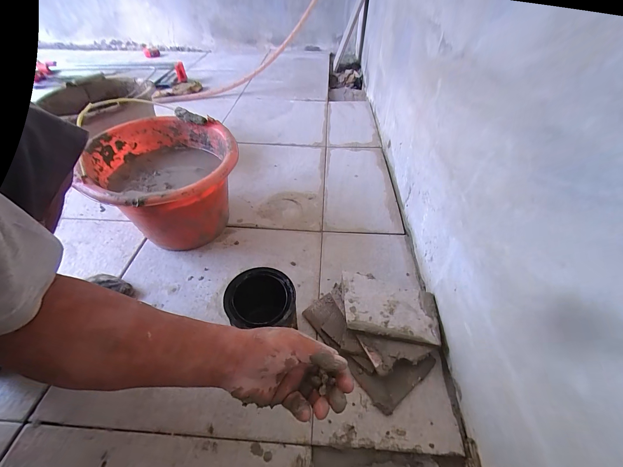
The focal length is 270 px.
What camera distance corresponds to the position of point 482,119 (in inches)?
13.90

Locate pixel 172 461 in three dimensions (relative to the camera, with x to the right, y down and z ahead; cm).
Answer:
(-18.0, 29.6, 34.7)

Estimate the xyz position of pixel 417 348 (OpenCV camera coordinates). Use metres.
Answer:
(0.162, 0.177, 0.410)

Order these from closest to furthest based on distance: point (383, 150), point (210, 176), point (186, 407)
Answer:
point (186, 407) → point (210, 176) → point (383, 150)

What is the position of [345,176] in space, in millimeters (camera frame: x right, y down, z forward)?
(105, -174, 817)

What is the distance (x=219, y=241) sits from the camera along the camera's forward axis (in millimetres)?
614

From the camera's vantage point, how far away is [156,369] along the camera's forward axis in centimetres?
25.4

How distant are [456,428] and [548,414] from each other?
6.92 inches

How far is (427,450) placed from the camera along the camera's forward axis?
0.357 metres

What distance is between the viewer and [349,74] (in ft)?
5.134

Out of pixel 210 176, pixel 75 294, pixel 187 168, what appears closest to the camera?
pixel 75 294

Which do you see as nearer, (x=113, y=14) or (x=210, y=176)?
(x=210, y=176)

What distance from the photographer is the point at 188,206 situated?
0.480 metres

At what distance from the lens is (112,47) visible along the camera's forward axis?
1962mm

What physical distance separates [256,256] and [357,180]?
16.11 inches

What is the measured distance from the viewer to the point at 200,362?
25.9 cm

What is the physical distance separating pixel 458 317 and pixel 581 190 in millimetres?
239

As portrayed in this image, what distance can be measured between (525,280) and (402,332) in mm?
200

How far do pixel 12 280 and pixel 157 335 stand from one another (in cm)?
11.6

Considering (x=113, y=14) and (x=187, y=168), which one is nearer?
(x=187, y=168)

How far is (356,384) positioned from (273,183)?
1.859ft

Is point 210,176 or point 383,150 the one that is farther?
point 383,150

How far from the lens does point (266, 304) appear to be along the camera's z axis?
17.36 inches
